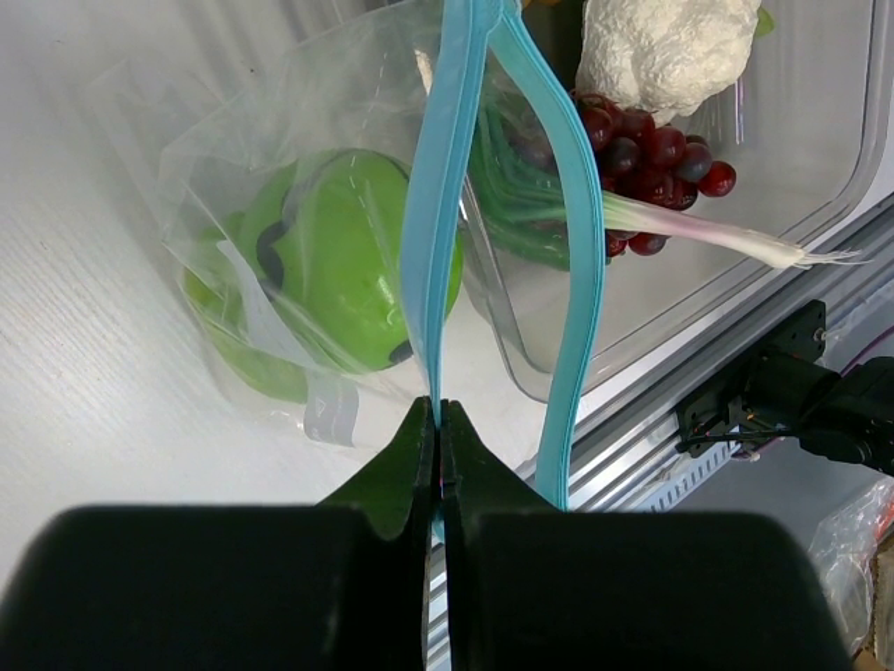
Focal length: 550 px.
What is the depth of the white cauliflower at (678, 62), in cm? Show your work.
True span ≈ 8.6 cm
Opposite edges: (581, 62), (746, 62)
Apparent span = 746 - 581 = 165 px
Distance from the camera = focal length · true span / apparent span = 550 · 8.6 / 165 = 28.7 cm
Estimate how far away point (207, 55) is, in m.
0.243
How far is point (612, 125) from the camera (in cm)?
27.3
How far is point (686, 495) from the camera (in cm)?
54.7
